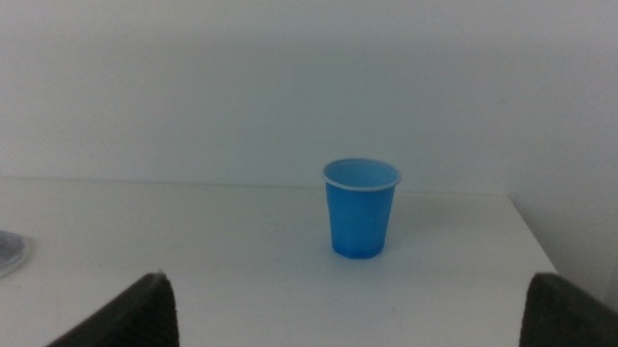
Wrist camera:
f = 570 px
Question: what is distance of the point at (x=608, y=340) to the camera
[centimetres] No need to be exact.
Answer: ~9 centimetres

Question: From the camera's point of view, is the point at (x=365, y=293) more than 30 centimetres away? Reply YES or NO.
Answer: YES

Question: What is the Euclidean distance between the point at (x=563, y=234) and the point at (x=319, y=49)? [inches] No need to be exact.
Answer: ~15 inches

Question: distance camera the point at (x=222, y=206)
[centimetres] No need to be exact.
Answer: ~63 centimetres

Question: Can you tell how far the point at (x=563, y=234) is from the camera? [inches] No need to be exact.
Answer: ~27 inches

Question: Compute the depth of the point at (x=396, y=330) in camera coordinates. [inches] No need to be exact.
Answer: ~17 inches

